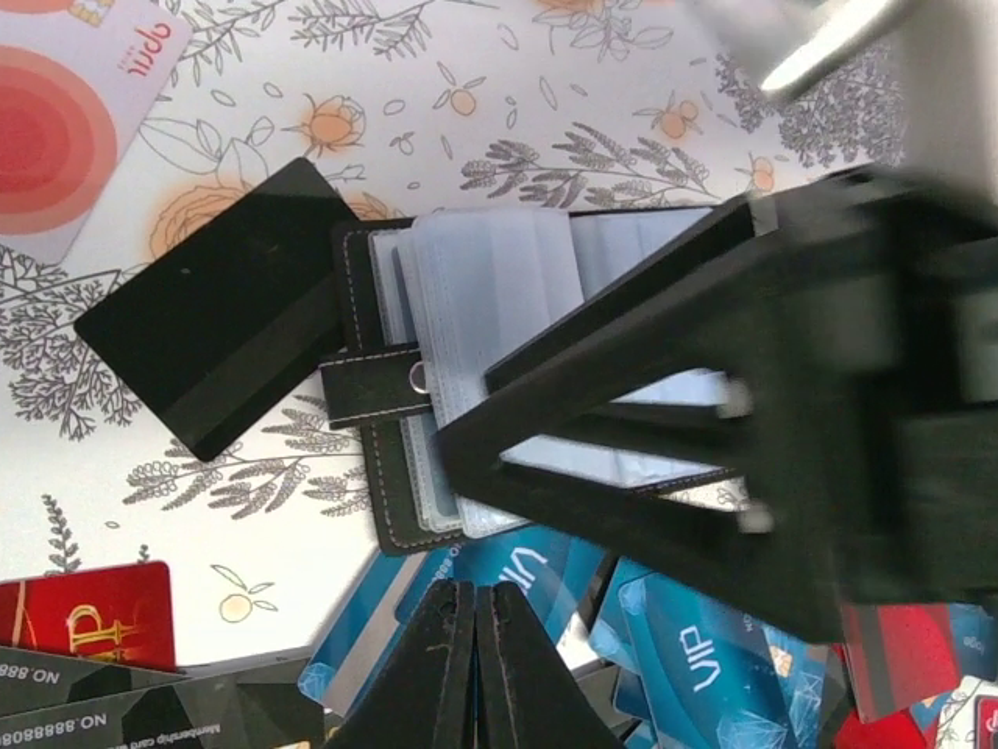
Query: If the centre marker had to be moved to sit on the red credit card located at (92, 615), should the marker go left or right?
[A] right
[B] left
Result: B
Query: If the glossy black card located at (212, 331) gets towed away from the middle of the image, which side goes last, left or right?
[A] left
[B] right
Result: B
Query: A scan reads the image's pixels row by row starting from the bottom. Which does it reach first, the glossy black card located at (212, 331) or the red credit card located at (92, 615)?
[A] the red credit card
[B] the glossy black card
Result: A
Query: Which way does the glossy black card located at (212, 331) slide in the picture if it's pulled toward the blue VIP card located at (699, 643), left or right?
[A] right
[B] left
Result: A
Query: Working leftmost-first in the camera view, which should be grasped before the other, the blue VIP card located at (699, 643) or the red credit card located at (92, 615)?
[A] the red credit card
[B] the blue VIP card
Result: A
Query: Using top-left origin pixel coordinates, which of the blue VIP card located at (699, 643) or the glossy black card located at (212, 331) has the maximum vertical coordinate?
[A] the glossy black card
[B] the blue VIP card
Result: B
